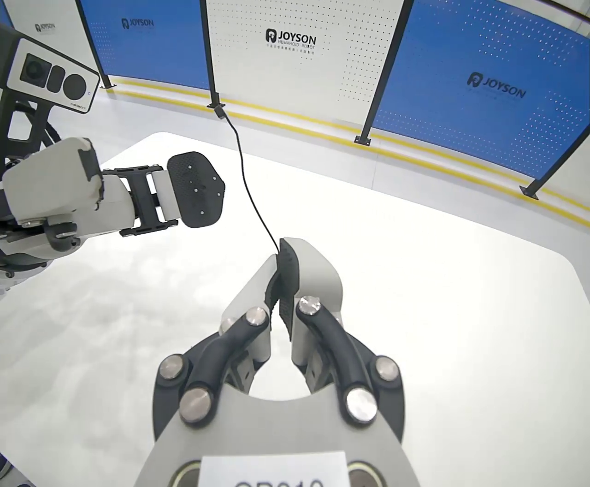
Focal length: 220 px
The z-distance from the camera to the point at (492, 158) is 167.3cm.
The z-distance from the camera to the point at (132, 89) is 216.6cm.
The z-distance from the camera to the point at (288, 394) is 23.8cm.
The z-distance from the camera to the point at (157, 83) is 207.9cm.
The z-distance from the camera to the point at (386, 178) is 169.0cm.
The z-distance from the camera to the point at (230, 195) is 42.7cm.
